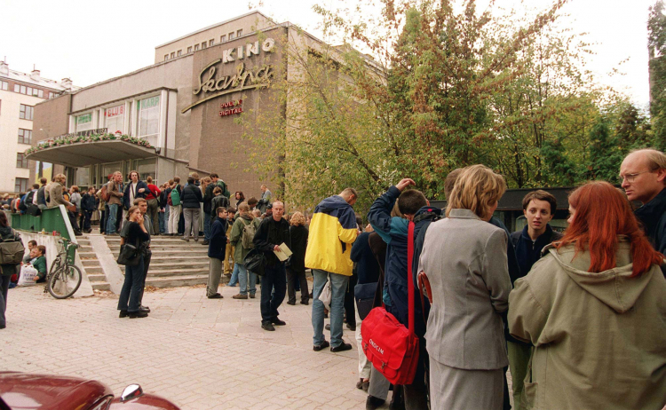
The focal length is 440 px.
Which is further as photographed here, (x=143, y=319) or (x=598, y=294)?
(x=143, y=319)

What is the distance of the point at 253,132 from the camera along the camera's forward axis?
18578 mm

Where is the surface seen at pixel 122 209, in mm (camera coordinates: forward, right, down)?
(13766, -6626, 154)

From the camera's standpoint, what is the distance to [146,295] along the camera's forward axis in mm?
9875

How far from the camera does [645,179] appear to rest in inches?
99.0

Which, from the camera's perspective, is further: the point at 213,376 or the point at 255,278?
the point at 255,278

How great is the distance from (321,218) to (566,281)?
384 centimetres

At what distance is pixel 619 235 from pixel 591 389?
26.6 inches

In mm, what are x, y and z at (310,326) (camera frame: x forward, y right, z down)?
(7145, -371, 1985)

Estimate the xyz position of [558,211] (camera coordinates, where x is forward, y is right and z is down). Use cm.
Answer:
(642, 333, 10)

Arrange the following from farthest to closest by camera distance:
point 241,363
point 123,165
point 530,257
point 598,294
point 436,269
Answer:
point 123,165 > point 241,363 > point 530,257 > point 436,269 > point 598,294

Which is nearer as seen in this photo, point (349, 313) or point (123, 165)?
point (349, 313)

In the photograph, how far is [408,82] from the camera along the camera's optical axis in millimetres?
10672

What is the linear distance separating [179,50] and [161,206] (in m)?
21.9

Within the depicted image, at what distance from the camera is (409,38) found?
1087 cm

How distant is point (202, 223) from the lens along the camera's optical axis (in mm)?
16453

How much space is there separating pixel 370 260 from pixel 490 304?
2.70 metres

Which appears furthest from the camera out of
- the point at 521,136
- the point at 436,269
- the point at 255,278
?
the point at 521,136

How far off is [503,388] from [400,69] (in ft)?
33.9

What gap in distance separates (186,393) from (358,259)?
2259 millimetres

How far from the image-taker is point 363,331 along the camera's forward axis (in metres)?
3.44

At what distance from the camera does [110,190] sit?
13250 millimetres

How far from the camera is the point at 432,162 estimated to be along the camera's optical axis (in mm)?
10539
